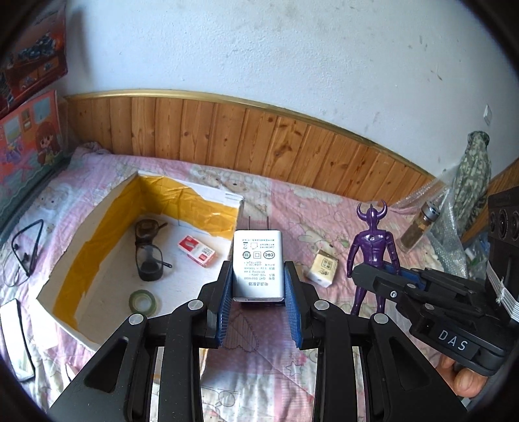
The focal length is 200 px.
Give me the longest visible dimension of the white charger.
Approx. 43 millimetres.
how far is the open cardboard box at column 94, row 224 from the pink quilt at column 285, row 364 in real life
Approx. 380 millimetres.
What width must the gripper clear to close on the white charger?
Approx. 29 millimetres.
